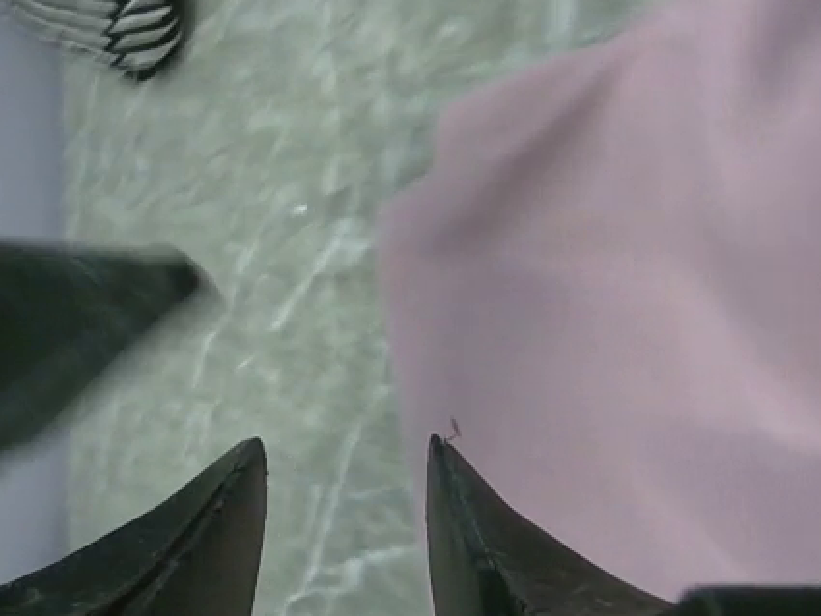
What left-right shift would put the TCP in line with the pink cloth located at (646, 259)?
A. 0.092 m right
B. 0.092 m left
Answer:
A.
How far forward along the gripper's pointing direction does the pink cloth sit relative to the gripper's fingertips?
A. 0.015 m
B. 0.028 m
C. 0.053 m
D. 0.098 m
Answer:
D.
